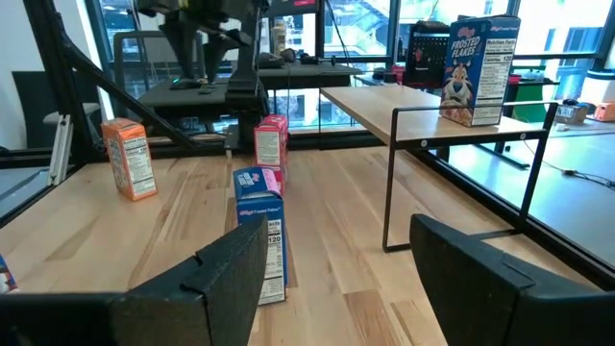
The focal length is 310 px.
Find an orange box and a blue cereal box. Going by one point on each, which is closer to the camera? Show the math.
Orange box: at (125, 137), depth ≈ 48.1 cm
Blue cereal box: at (483, 37), depth ≈ 34.5 cm
Comparison: 34.5 < 48.1
Closer: blue cereal box
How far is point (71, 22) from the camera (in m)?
2.612
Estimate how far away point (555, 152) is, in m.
3.238
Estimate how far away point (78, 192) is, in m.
0.550
